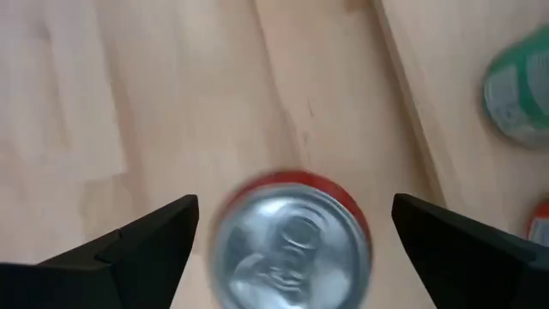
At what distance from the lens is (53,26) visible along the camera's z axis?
0.24 metres

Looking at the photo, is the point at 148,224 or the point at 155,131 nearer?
the point at 148,224

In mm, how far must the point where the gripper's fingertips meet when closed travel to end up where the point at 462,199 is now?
114

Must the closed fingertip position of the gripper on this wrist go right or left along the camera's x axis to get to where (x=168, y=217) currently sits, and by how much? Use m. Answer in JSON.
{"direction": "left", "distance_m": 0.042}

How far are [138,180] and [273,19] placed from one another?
172 millimetres

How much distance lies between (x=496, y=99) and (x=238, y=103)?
0.17 meters

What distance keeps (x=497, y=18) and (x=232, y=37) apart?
18.1 centimetres

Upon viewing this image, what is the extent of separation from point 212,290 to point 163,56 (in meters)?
0.19

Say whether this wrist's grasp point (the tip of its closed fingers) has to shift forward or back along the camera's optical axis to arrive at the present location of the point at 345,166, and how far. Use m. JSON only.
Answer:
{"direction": "forward", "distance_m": 0.102}

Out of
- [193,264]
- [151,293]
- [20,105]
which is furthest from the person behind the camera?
[20,105]

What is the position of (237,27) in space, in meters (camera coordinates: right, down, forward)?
(-0.030, -0.107, 0.229)

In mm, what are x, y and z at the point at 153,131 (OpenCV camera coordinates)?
(-98, -20, 227)

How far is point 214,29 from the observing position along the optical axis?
0.23m

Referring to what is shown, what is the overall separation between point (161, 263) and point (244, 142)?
0.15m

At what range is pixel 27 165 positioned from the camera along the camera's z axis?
0.769ft

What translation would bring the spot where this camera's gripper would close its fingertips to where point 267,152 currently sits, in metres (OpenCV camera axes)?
(-0.015, -0.022, 0.108)

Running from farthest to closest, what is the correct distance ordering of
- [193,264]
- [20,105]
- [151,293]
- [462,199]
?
[20,105]
[193,264]
[462,199]
[151,293]

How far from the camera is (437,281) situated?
8.2 centimetres

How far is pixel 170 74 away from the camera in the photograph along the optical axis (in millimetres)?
231

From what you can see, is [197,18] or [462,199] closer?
[462,199]

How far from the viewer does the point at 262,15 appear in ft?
0.75

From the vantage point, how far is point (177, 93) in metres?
0.23

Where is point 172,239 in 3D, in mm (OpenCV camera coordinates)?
(-31, 26, 85)

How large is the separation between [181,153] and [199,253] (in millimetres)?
80

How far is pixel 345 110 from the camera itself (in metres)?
0.21

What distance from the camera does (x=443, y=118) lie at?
166 millimetres

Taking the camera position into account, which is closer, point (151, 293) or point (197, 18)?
point (151, 293)
